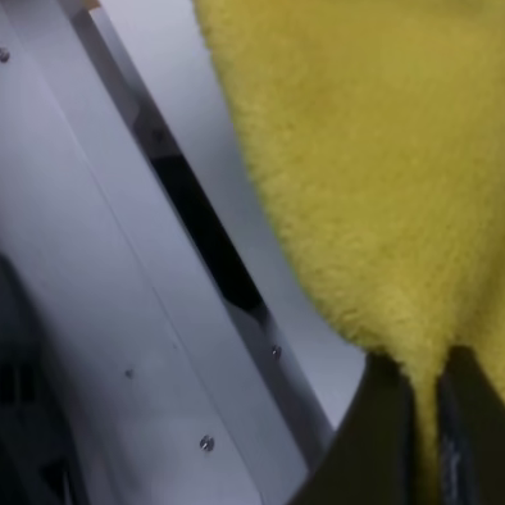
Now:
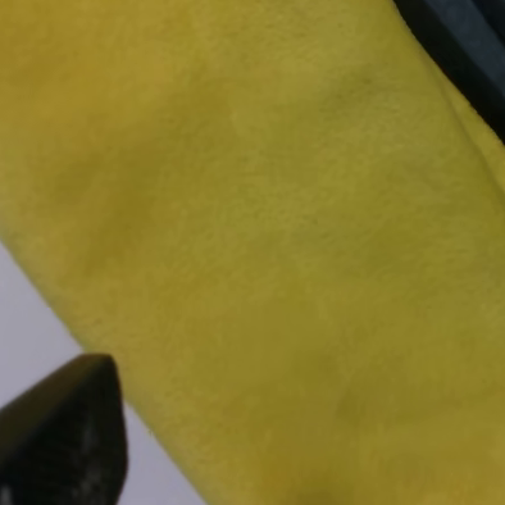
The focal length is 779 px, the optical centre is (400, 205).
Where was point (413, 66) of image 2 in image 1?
out of view
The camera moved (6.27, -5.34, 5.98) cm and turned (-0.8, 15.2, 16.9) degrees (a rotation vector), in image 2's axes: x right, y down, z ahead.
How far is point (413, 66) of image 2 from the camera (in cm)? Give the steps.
Match in image 1: out of view, so can't triangulate
Depth by eye ~ 20.9 cm
